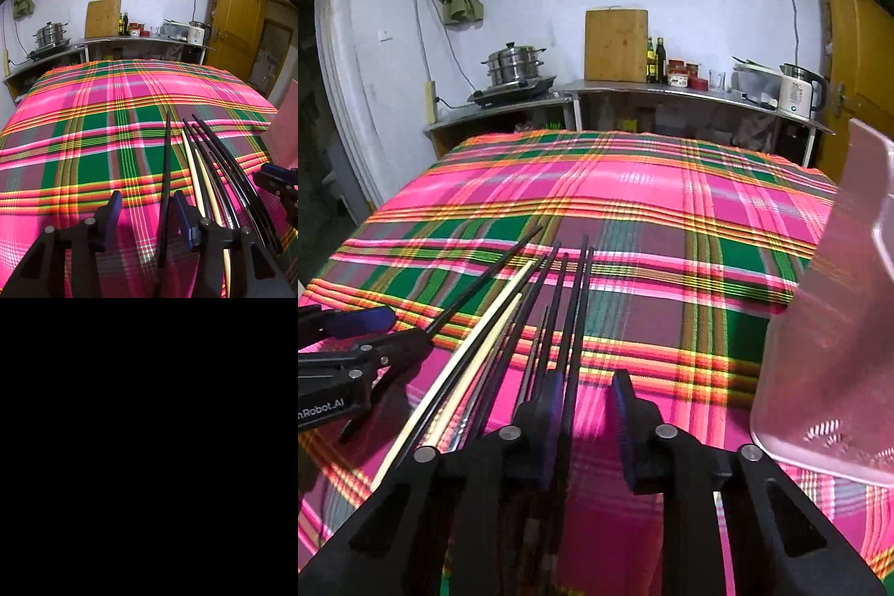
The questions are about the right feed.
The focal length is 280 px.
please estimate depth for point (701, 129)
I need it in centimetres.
117.1 cm

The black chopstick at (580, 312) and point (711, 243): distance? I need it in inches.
4.8 in

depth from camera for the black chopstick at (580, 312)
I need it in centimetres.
17.7 cm

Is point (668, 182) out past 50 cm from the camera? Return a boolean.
False

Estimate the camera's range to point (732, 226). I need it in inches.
9.1 in

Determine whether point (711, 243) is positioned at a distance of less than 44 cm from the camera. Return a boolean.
True

